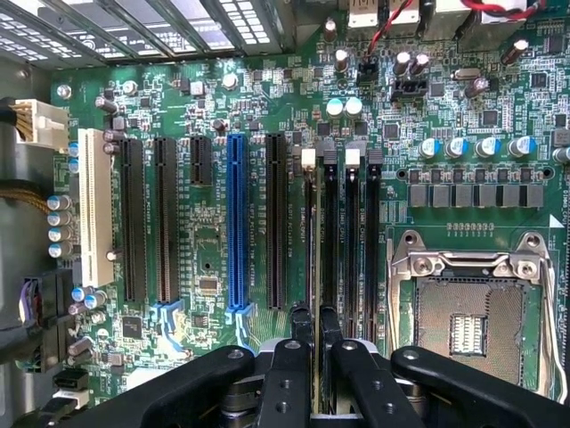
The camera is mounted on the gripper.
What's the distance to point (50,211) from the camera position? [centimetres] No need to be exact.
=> 20 cm
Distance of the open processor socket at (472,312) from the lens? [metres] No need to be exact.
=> 0.17 m
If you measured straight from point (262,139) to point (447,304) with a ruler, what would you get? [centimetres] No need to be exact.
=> 13 cm
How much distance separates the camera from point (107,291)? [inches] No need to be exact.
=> 8 in
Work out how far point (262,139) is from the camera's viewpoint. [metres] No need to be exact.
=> 0.19 m
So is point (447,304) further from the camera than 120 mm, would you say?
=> yes
